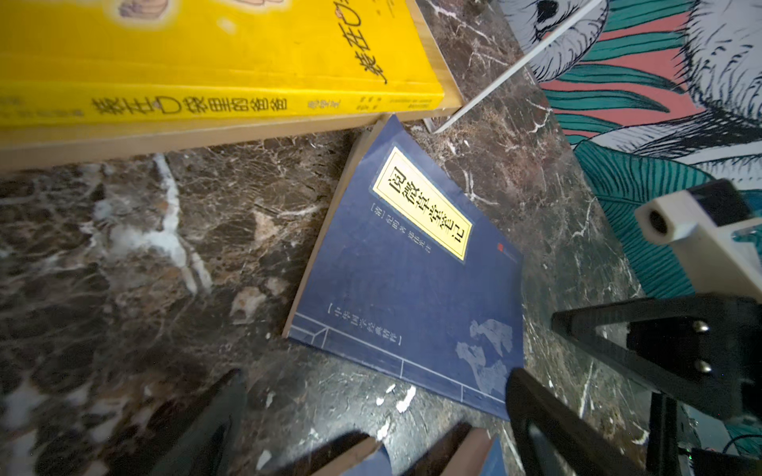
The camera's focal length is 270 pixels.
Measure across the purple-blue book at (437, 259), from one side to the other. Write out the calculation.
Physical span ≈ 13.3 cm
Edges: (394, 376), (463, 193)
Span in the image = √((463 - 394)² + (376 - 193)²) = 196 px
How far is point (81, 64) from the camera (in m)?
0.073
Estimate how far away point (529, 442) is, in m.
0.082
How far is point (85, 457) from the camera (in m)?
0.085
